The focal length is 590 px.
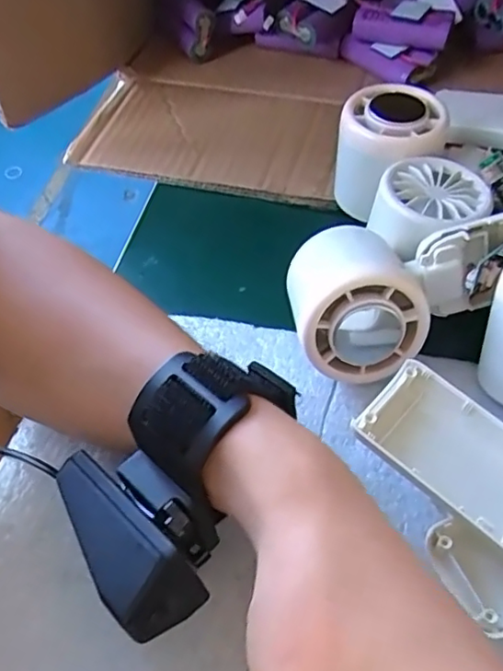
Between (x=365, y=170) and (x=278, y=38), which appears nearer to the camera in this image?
(x=365, y=170)

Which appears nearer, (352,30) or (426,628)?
(426,628)

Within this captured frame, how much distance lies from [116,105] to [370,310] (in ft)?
0.91

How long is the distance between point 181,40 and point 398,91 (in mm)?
209

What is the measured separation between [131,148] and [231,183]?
7.8 cm

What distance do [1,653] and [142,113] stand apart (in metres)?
0.35

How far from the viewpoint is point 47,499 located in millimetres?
245

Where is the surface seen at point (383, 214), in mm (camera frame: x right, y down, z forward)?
(63, -56, 283)

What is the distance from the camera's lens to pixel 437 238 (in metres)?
0.26

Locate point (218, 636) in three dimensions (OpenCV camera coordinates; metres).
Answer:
(-0.012, 0.111, 0.210)

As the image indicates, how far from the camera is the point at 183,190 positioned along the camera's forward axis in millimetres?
385

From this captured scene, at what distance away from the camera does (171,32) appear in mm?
470

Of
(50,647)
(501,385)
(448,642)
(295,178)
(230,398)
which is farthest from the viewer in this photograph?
(295,178)

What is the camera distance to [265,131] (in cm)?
41.2

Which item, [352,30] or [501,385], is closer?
[501,385]

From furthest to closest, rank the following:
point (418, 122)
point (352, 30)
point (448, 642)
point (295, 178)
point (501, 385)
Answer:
point (352, 30) > point (295, 178) > point (418, 122) > point (501, 385) > point (448, 642)

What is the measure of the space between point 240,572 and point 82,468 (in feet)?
0.24

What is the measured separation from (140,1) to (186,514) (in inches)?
17.23

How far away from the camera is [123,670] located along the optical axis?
0.20 meters

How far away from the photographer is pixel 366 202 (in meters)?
0.33

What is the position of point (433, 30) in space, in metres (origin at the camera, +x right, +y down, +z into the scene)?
(0.122, -0.201, 0.411)

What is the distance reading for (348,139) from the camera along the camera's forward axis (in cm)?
32.1

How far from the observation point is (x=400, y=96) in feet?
1.07
